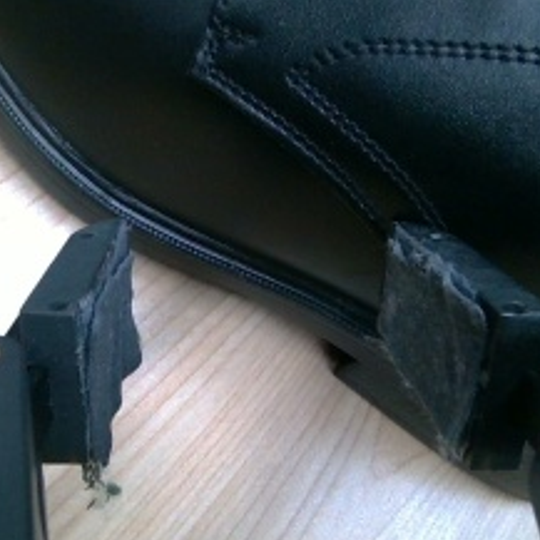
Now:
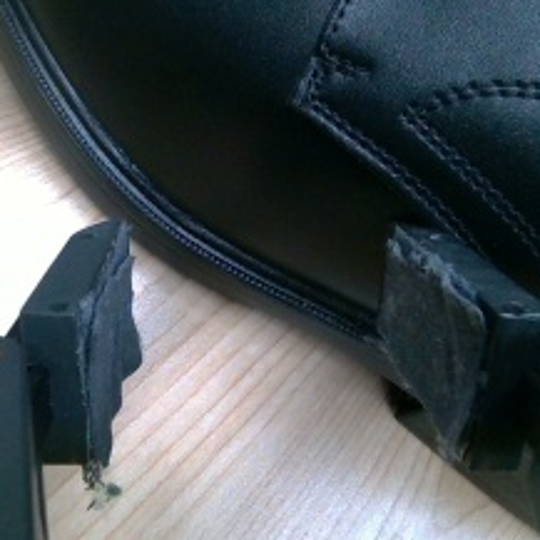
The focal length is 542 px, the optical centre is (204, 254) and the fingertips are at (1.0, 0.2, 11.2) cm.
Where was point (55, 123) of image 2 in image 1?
out of view
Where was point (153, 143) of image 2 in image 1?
[80, 119]
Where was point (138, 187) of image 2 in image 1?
[72, 163]
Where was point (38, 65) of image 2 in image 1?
out of view
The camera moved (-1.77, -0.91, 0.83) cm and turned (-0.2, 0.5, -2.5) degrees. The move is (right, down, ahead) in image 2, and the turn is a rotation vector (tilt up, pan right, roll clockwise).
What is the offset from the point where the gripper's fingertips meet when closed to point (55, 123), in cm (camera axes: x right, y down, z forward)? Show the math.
Match in image 1: out of view, so can't triangulate
Estimated depth ≈ 13.2 cm
Right of the camera = (x − centre x) × depth / focal length = (55 − 204) × 13.2 / 542 = -3.6 cm
Down from the camera = (y − centre y) × depth / focal length = (123 − 254) × 13.2 / 542 = -3.2 cm
Offset = (right, down, depth) − fingertips = (-3.6, -3.2, 13.2) − (1.0, 0.2, 11.2) = (-4.6, -3.4, 2.0) cm
Between the fingers? no
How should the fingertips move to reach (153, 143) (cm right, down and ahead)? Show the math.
Match in image 1: (80, 119)
Lens distortion: small
Corrected for the turn = (80, 119) rotated by (0.2, -0.5, 2.5) degrees = (81, 111)
Disparity in x = 81 − 153 = -72 px
Pixels from centre = 81 − 204 = -123 px
Depth = (focal length × move right − pixels from centre × move ahead) / disparity = (542 × (-1.77) − (-123) × 0.83) / (-72) = (-959.34 − (-102.09)) / (-72) = -857.25 / (-72) = 11.9 cm
Right of the camera = (x − centre x) × depth / focal length = (153 − 204) × 11.9 / 542 = -1.1 cm
Down from the camera = (y − centre y) × depth / focal length = (143 − 254) × 11.9 / 542 = -2.4 cm
Offset = (right, down, depth) − fingertips = (-1.1, -2.4, 11.9) − (1.0, 0.2, 11.2) = (-2.1, -2.6, 0.7) cm
Between the fingers? no
